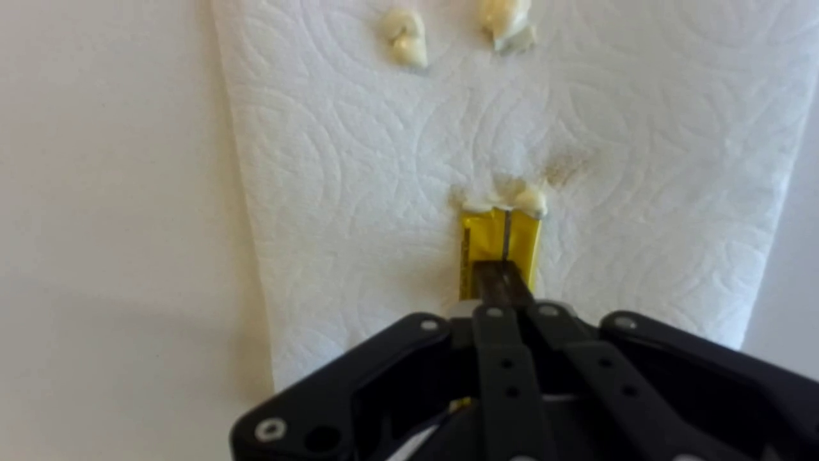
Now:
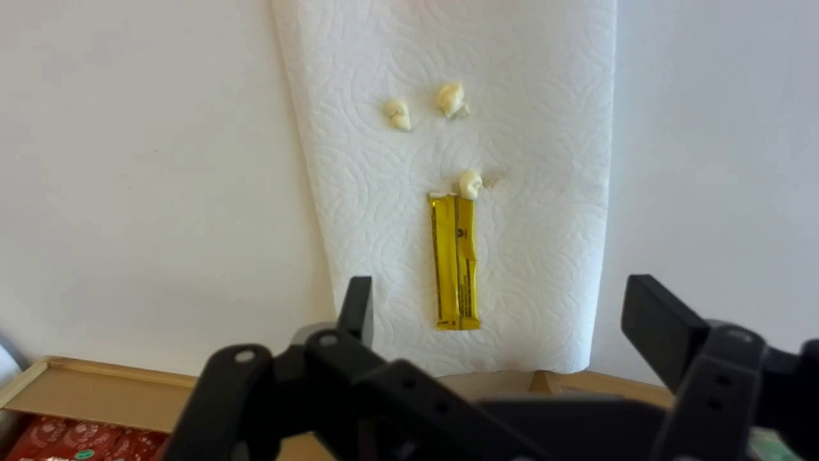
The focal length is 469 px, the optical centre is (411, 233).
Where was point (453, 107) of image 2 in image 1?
[510, 26]
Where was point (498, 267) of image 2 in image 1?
hidden
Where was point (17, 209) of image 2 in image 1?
out of view
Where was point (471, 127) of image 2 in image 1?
[536, 70]
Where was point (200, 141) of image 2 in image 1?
[40, 69]
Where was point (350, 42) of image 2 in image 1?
out of view
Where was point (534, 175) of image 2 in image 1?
[643, 167]
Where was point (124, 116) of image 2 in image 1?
out of view
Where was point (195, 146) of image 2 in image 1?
[31, 79]
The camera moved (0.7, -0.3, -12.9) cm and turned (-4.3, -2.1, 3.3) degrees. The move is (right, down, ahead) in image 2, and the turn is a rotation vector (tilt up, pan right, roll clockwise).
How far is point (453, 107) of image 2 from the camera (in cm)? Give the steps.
In image 1: (510, 26)
Lens distortion: small
Without the rotation = (510, 26) rotated by (4.3, 2.1, -3.3) degrees = (518, -26)
Parallax in y = -26 - 107 = -133 px
Pixels from centre = -26 - 233 = -259 px
Depth = (focal length × move down - pixels from centre × move ahead) / parallax = (469 × (-0.3) - (-259) × (-12.9)) / (-133) = (-140.7 - 3341.1) / (-133) = -3481.8 / (-133) = 26.2 cm
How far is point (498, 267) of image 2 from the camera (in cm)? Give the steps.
In image 1: hidden, so can't triangulate
Depth ≈ 30.6 cm
